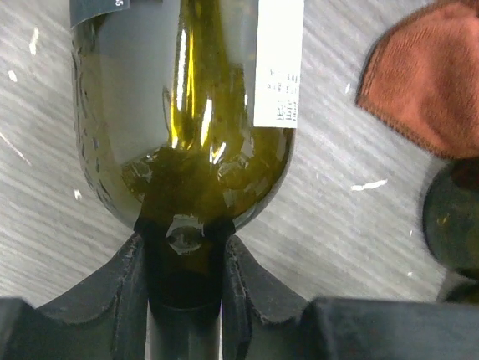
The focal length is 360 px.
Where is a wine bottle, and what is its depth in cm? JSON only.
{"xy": [185, 155], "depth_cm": 10.7}
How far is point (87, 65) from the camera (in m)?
0.111
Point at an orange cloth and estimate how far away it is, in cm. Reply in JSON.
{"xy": [453, 83], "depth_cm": 19.2}
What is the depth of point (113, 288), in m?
0.093
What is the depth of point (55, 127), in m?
0.156
